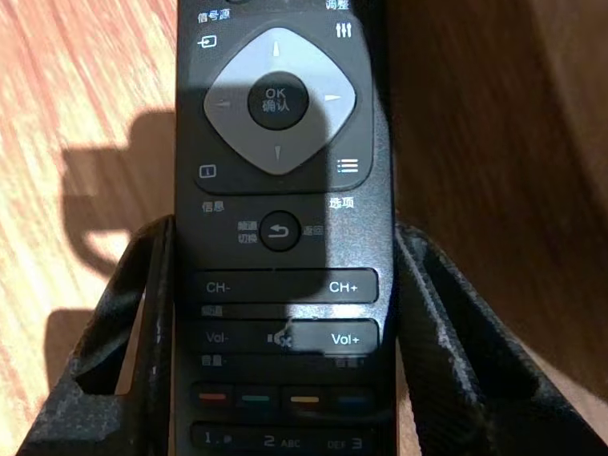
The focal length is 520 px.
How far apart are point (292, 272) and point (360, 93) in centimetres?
3.4

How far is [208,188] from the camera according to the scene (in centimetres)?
9.4

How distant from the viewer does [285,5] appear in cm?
9.7

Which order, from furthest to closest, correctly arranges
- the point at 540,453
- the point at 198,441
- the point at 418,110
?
the point at 418,110 → the point at 198,441 → the point at 540,453

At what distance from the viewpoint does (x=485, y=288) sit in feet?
0.497

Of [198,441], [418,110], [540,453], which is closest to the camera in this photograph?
[540,453]

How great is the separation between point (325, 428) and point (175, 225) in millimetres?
45

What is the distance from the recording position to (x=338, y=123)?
9.5 cm

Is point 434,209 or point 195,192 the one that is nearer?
point 195,192

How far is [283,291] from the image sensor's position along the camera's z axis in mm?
91

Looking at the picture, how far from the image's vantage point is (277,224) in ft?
0.304

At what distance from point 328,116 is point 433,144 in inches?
2.45

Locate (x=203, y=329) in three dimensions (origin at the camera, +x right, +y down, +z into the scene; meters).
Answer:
(-0.018, 0.018, 0.092)

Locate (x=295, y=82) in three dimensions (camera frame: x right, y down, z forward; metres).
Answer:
(-0.002, -0.026, 0.095)

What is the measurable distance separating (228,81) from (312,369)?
0.054m

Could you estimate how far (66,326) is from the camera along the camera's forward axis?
0.483 feet

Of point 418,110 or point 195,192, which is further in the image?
point 418,110

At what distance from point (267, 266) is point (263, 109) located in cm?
2.8

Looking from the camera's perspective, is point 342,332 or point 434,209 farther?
point 434,209

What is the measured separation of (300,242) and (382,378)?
2.7cm

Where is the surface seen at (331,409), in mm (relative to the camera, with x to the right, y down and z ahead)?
(4, 31, 89)

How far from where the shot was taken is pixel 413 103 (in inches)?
5.84

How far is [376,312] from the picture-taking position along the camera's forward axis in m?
0.090
